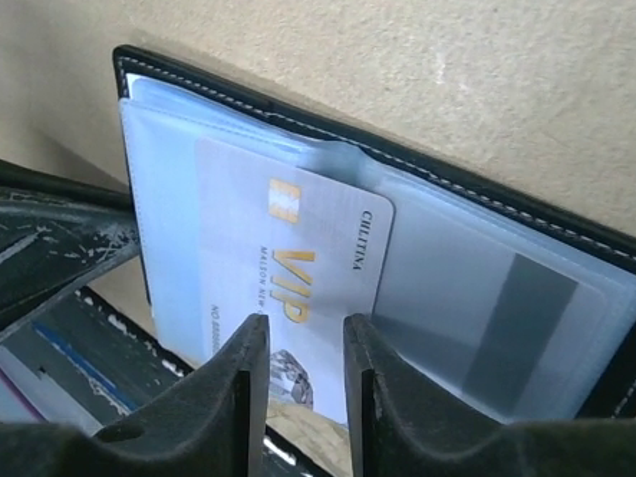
What's the camera's distance to the surface at 396,382?
=> Looks like 3.7 inches.
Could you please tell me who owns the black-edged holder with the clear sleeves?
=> Sorry, the photo can't show that.
Give me the depth of the surface at 257,217.
=> Its depth is about 5.8 inches.
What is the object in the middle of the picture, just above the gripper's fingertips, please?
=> It is a pale plastic card with gold VIP lettering, resting in a clear sleeve.
Quick one: depth of the half-seated card at 287,244?
=> Somewhere near 5.8 inches.
How far apart, point to point, are the surface at 257,217 and the half-seated card at 287,244?
=> Best guess: 0.4 inches.
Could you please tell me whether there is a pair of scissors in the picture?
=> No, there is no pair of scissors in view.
